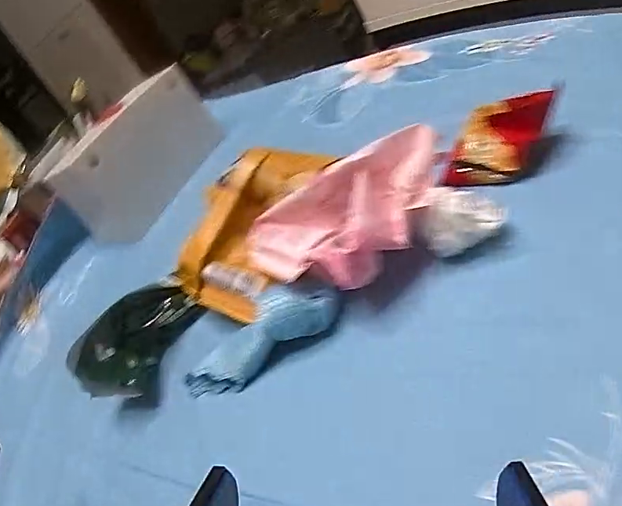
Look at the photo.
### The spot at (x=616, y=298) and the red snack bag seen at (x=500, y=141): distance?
12.8 centimeters.

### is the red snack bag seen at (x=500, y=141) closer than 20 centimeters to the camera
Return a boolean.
False

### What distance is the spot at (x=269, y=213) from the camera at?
27.1 centimeters.

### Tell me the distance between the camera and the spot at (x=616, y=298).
19.4 centimeters.

